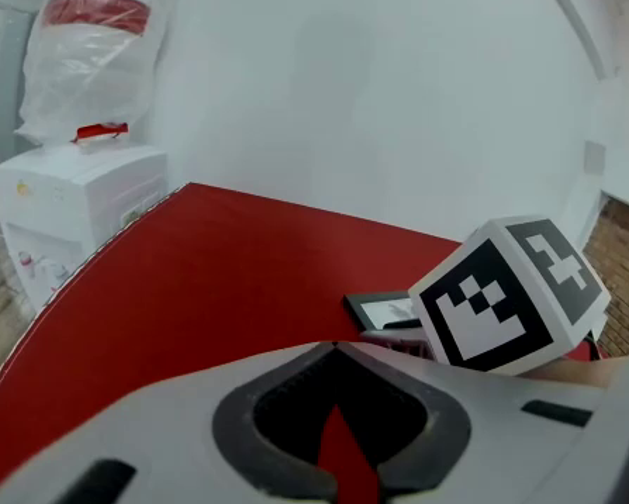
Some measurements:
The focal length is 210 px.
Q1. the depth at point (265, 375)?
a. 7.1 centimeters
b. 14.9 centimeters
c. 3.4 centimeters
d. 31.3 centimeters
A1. a. 7.1 centimeters

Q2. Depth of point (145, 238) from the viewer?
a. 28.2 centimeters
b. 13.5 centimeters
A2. a. 28.2 centimeters

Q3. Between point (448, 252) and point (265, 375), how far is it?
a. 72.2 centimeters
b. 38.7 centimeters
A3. a. 72.2 centimeters

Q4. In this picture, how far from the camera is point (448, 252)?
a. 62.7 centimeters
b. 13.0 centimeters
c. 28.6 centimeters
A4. a. 62.7 centimeters

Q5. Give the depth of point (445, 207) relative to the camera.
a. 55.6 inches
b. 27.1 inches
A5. b. 27.1 inches

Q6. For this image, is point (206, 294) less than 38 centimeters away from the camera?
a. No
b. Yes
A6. b. Yes

